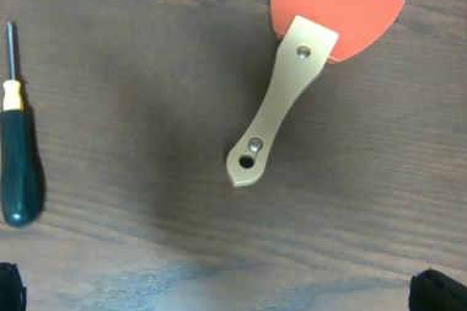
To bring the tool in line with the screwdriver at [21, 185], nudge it left.
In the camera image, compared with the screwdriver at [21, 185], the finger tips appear lower.
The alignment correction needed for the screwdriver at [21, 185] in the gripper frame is 12.4 centimetres left and 5.9 centimetres down.
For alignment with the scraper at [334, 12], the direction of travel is right.
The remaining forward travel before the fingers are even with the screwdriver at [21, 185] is 14.3 centimetres.
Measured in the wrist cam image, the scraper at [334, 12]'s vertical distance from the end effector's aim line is 3.3 centimetres up.
